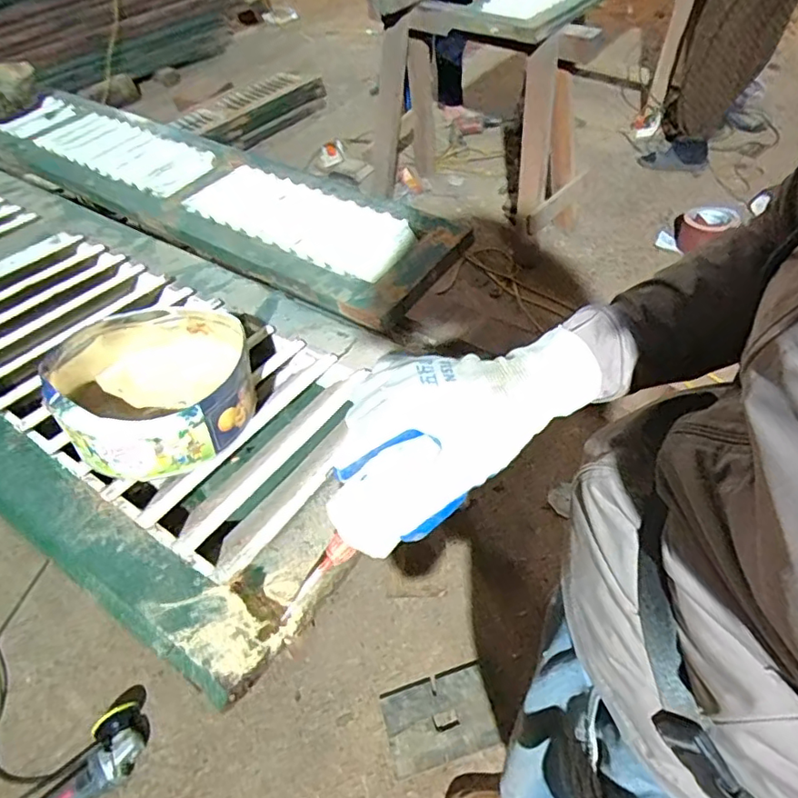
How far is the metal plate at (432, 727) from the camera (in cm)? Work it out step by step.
Edges: (387, 737), (490, 702)
Physical span ≈ 21.9 cm
Apparent span = √((490 − 387)² + (737 − 702)²) = 109 px
Focal length ≈ 570 px
Depth = focal length × physical span / apparent span = 570 × 21.9 / 109 = 114.5 cm
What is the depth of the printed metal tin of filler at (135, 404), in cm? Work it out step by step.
Edges: (41, 393), (256, 393)
Physical span ≈ 17.8 cm
Apparent span = 256 − 41 = 215 px
Depth = focal length × physical span / apparent span = 570 × 17.8 / 215 = 47.2 cm
